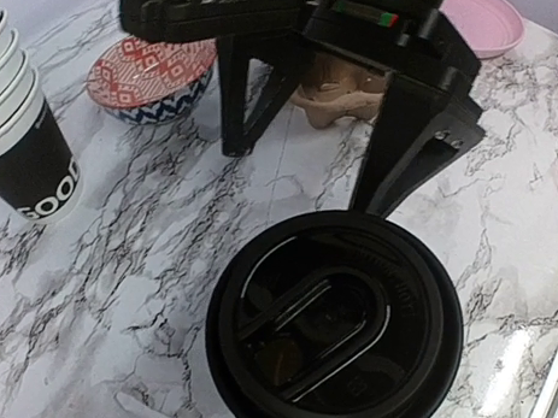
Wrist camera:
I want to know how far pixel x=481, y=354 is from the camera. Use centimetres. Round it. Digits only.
22
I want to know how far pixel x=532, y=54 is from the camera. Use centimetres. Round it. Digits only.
40
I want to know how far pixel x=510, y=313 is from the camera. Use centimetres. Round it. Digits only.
24
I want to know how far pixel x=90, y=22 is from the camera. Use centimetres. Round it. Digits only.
50
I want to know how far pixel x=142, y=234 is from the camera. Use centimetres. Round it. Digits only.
29
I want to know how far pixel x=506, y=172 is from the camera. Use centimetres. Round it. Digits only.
30
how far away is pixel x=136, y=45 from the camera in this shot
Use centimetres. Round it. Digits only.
36
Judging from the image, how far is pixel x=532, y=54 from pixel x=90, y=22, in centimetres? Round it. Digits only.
58
